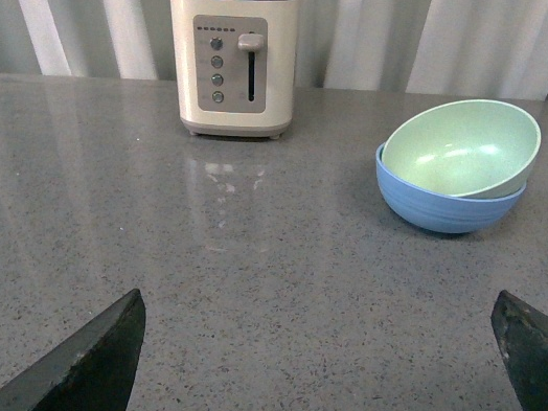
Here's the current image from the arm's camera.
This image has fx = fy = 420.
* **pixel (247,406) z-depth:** 24 centimeters
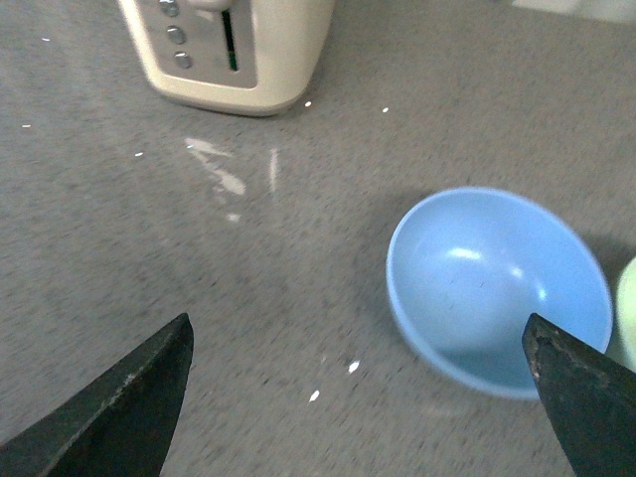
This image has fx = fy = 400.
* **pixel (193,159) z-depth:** 36 centimeters
